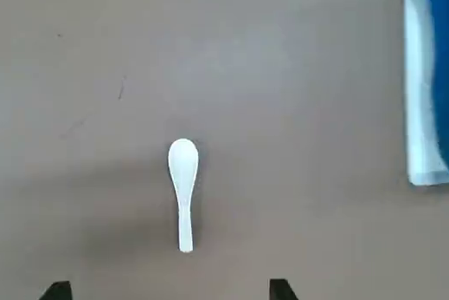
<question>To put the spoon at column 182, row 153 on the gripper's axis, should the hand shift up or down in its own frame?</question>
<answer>up</answer>
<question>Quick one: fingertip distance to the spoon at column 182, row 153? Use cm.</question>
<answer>25.1</answer>
